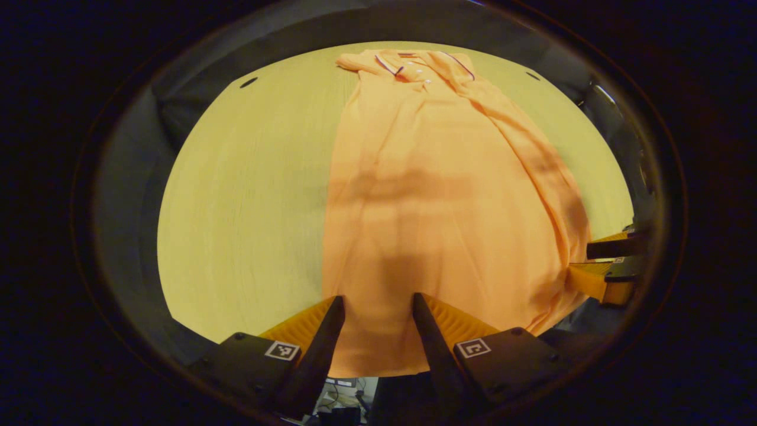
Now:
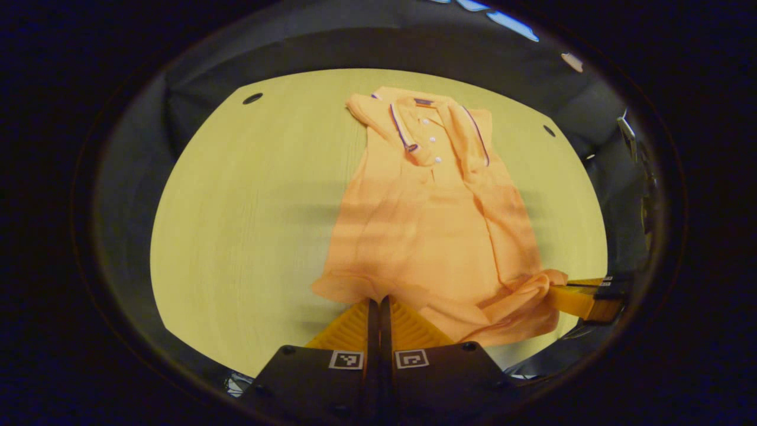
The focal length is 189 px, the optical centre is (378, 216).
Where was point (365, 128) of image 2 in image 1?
[357, 72]
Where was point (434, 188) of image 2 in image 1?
[430, 96]
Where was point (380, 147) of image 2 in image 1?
[372, 79]
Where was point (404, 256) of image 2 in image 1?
[415, 142]
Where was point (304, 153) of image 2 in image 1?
[304, 96]
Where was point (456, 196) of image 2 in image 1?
[453, 101]
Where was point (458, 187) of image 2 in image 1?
[452, 96]
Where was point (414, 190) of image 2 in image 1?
[410, 97]
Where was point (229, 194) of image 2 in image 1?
[234, 142]
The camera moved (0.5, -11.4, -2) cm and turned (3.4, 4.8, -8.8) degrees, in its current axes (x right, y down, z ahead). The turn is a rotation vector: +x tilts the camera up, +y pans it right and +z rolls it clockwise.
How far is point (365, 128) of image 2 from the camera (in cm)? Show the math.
Match in image 1: (357, 72)
Lens distortion: too large to triangulate
Estimated depth ~ 27.8 cm
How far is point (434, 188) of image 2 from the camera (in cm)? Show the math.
Match in image 1: (430, 96)
Lens distortion: too large to triangulate
Estimated depth ~ 22.9 cm
